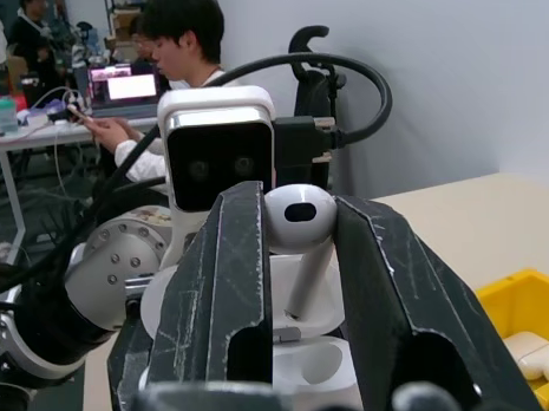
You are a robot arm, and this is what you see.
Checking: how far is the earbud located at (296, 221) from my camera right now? 10.1 centimeters.
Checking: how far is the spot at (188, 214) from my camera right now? 18.8 centimeters.
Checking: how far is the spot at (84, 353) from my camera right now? 30.0 centimeters.
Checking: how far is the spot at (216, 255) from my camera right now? 6.9 centimeters.
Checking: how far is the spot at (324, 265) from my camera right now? 13.1 centimeters.
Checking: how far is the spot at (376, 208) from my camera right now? 8.4 centimeters.
